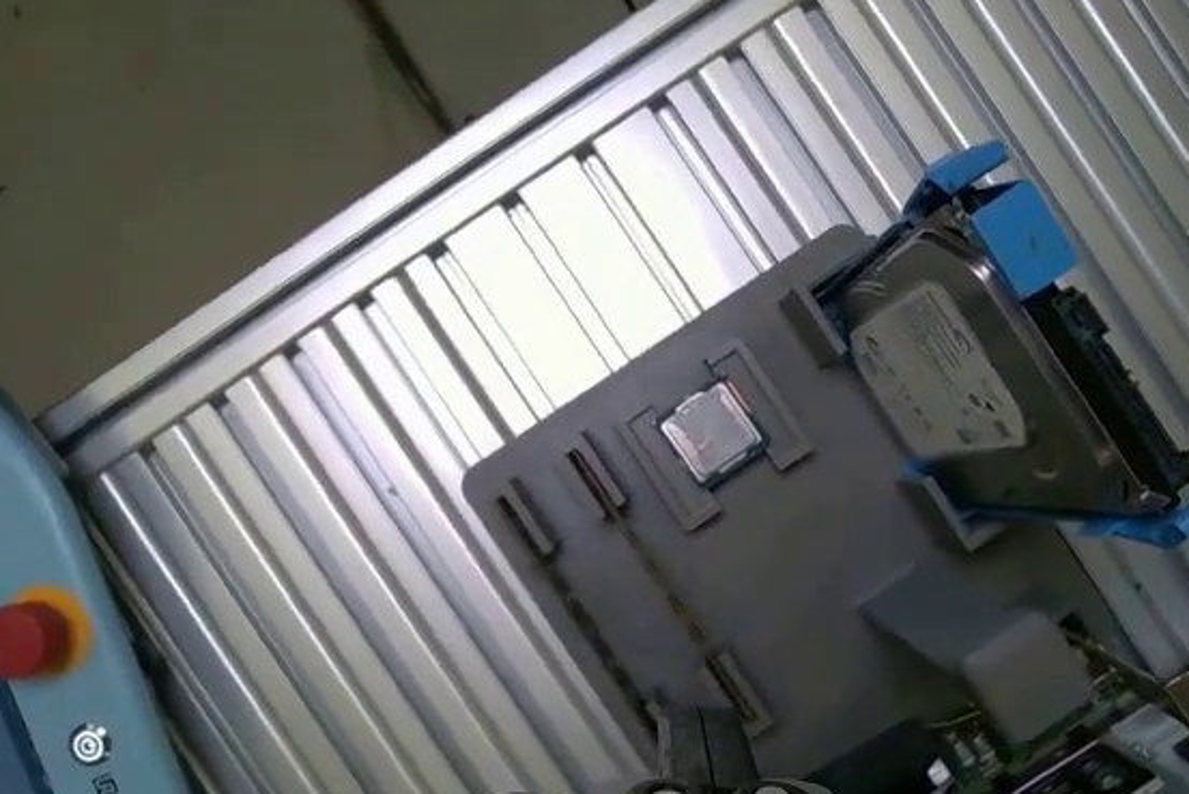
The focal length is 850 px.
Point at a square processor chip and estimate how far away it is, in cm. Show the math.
Location: (710, 429)
Edge pixels: (689, 396), (734, 467)
Apparent span = √((734 - 689)² + (467 - 396)²) = 84 px
Actual span ≈ 3.5 cm
Depth = focal length × actual span / apparent span = 850 × 3.5 / 84 = 35.4 cm
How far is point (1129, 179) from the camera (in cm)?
37.1
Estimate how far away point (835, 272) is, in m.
0.327
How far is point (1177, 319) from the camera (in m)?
0.371
